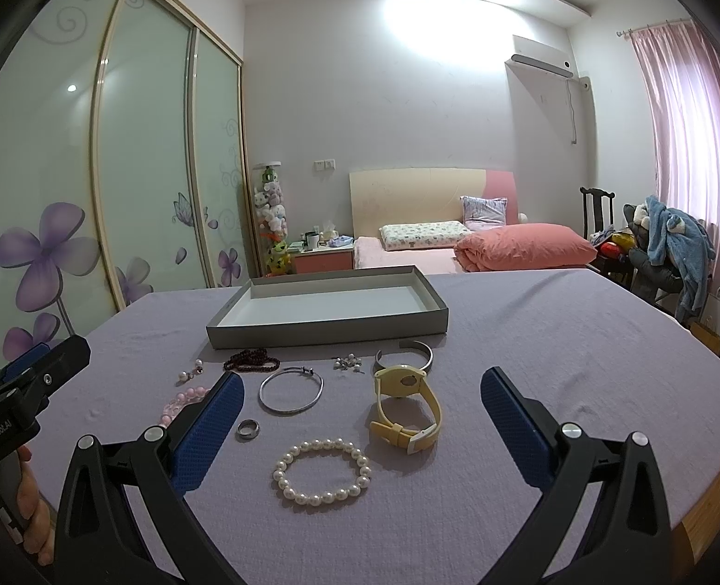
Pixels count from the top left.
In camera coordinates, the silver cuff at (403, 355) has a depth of 0.33 metres.
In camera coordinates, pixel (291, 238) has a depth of 2.40 metres.
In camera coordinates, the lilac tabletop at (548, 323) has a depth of 0.35 metres.
